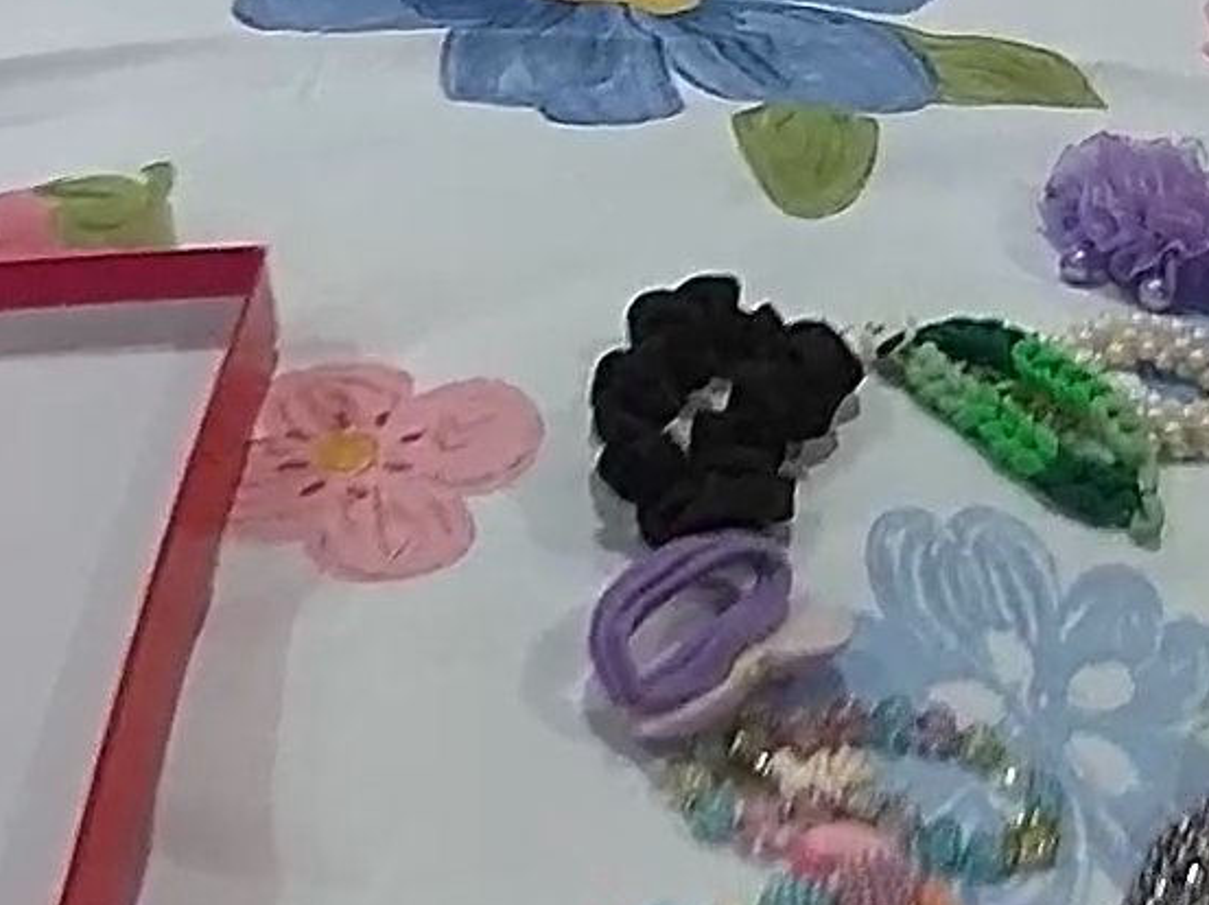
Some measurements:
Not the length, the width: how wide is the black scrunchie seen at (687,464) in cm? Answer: 4.9 cm
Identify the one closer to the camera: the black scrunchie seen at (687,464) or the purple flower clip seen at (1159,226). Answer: the black scrunchie
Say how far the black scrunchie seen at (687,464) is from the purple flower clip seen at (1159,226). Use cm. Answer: 19.3 cm
